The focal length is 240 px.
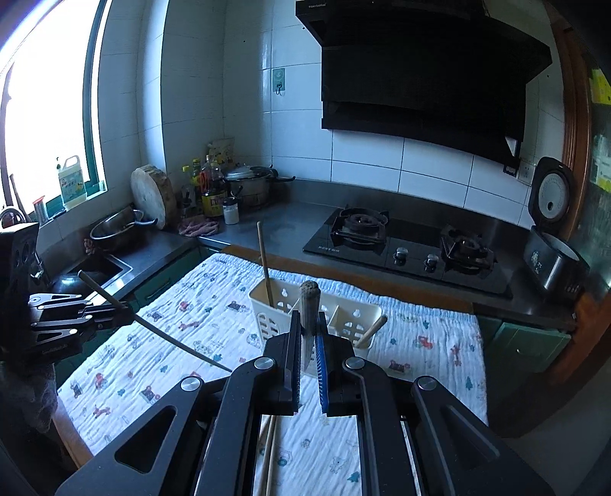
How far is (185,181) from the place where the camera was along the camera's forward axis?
985 mm

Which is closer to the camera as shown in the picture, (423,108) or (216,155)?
(423,108)

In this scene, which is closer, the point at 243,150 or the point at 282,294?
the point at 282,294

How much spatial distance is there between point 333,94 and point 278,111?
335mm

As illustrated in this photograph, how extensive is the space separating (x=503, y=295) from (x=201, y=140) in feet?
4.938

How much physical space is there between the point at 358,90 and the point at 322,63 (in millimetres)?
208

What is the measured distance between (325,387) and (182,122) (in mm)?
1253

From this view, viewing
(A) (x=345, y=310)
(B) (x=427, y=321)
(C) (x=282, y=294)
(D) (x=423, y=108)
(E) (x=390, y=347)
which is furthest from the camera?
(D) (x=423, y=108)

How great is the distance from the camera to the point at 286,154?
1.126 meters

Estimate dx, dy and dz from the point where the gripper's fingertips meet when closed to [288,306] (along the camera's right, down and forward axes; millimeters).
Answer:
(-30, 45, 271)

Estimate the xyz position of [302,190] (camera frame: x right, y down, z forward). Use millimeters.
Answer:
(-13, -354, 1166)

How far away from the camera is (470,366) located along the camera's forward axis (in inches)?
14.10

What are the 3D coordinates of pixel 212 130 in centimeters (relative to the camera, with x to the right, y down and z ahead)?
(-51.7, -72.4, 109.5)

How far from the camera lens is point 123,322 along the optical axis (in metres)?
0.170

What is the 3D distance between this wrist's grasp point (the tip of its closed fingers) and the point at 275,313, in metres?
0.206

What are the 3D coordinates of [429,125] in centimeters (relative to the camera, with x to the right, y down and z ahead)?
(50.6, -54.9, 74.6)

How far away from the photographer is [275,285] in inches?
15.29

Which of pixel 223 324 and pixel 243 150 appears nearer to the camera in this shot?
pixel 223 324

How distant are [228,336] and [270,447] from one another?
9.77 inches

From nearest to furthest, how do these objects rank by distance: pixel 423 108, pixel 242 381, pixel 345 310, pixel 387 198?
pixel 242 381, pixel 345 310, pixel 423 108, pixel 387 198

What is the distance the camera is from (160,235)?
888mm

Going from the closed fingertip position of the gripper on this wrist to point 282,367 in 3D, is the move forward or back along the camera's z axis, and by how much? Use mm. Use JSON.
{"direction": "back", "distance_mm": 47}

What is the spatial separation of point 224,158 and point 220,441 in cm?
136.7

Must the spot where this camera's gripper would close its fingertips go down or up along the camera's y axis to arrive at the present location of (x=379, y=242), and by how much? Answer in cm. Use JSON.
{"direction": "up", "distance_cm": 10.1}

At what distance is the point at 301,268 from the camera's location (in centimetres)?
67.2

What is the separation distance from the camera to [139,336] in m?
0.415

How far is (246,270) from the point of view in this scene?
0.656 metres
